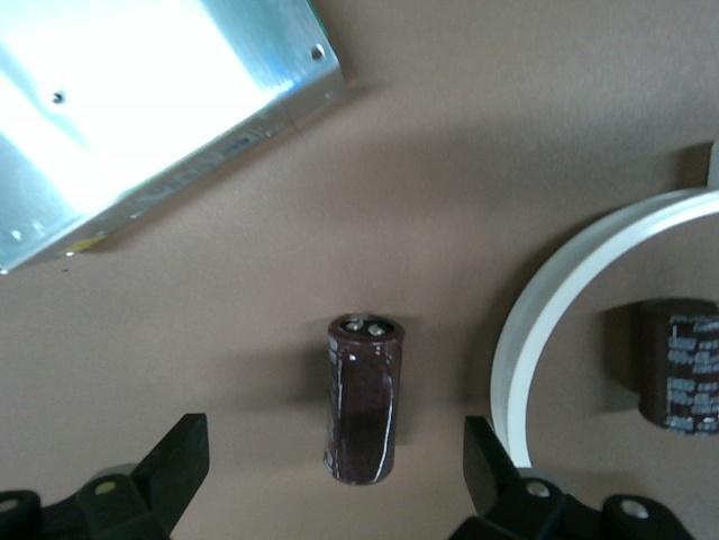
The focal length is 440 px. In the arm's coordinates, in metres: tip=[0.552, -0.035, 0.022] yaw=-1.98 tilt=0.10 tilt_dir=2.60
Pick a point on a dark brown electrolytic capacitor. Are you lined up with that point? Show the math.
Dark brown electrolytic capacitor: at (362, 401)
Where the gripper would land: (336, 434)
Error right in the picture ≈ 0.010 m
Error up in the picture ≈ 0.014 m
Picture right, in the arm's axes = (cos(yaw), sin(yaw)) = (cos(-1.98), sin(-1.98)) = (-0.398, -0.917)
Picture up, in the arm's axes = (-sin(yaw), cos(yaw)) = (0.917, -0.398)
Move = error right · picture right + error up · picture up = 0.010 · (-0.398, -0.917) + 0.014 · (0.917, -0.398) = (0.009, -0.015) m
Target = tip + move = (0.552, -0.035) + (0.009, -0.015) = (0.561, -0.050) m
Length of the move = √(0.009² + (-0.015)²) = 0.017 m
Lined up (within 0.02 m)? 0.017 < 0.02, so yes
